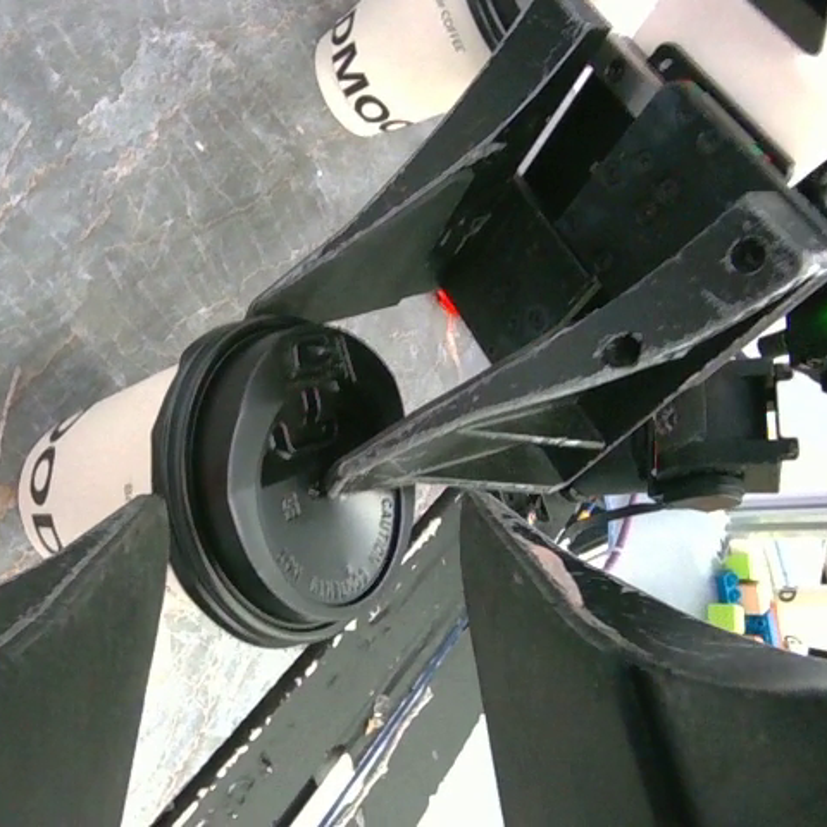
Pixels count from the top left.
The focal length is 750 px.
TCP lateral offset to the round black plastic lid seen at x=285, y=552:
Left 7 millimeters
fingertip plane to the round black plastic lid seen at x=285, y=552:
10 millimeters
